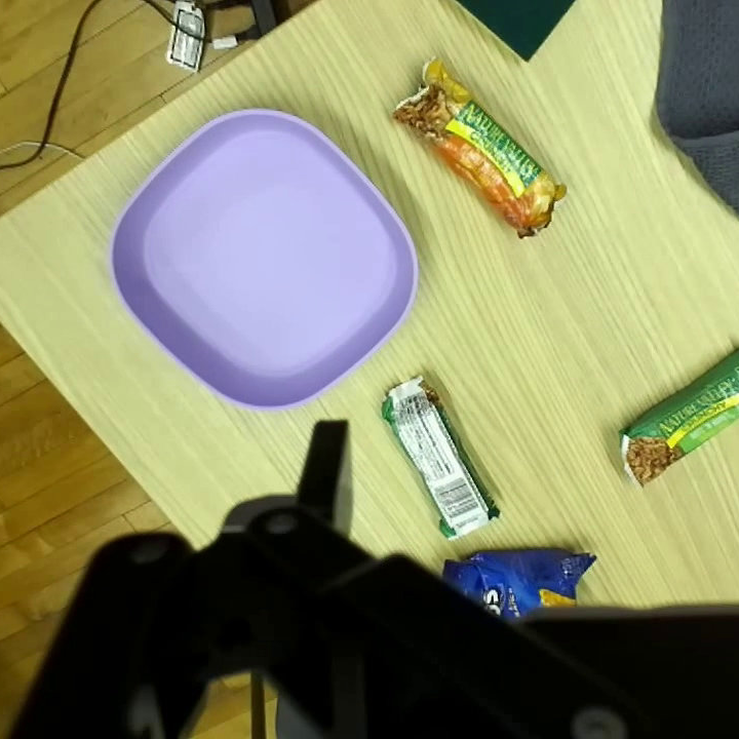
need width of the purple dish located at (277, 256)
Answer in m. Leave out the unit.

0.185

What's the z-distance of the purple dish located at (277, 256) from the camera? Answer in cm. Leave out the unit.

52.5

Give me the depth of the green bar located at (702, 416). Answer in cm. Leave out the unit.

55.4

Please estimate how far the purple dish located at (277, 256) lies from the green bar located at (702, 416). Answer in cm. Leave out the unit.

33.1

